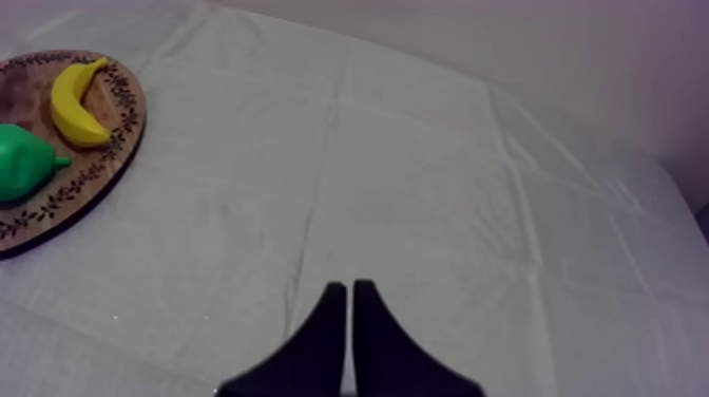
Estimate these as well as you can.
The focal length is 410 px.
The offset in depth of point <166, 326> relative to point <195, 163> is -10.7 centimeters.
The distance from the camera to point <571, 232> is 42.2 centimeters.
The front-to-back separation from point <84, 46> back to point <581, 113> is 20.6 centimeters.
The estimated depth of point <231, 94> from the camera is 43.2 centimeters.
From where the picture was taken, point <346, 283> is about 30.3 centimeters away.
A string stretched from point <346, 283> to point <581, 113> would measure 55.1 centimeters.
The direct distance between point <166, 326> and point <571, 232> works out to 41.0 centimeters.
